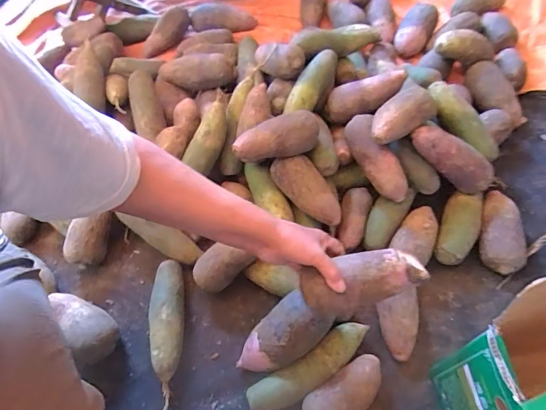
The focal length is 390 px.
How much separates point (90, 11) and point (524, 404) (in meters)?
1.210

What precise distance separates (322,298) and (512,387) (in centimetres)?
20.4

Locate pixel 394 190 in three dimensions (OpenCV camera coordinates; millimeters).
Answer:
(217, -26, 703)

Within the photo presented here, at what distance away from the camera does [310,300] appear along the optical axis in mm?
479

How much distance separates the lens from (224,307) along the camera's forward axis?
2.354 ft

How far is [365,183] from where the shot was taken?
775 mm

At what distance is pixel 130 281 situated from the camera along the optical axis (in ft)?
2.391

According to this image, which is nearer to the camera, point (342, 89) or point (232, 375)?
point (232, 375)

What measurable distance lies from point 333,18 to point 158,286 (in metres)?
0.812

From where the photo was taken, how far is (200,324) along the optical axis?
0.694 meters

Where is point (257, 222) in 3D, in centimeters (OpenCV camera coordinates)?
(-1.8, 2.0, 44.1)

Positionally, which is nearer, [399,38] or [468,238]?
[468,238]

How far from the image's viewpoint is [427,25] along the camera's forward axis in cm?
98.0

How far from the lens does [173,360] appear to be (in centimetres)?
61.5

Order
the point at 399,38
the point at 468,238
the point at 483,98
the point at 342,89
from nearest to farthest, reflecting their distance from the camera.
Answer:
the point at 468,238 < the point at 342,89 < the point at 483,98 < the point at 399,38

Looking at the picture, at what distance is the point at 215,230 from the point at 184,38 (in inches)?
29.20

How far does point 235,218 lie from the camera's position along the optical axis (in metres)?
0.434

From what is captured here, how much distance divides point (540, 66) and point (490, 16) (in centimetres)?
17.0

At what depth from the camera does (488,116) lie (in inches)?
31.95

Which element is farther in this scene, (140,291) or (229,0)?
(229,0)

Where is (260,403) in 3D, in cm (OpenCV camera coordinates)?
(-1.9, 29.3, 58.1)

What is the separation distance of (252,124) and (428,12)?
608 mm

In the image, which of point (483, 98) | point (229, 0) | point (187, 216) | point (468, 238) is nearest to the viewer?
point (187, 216)
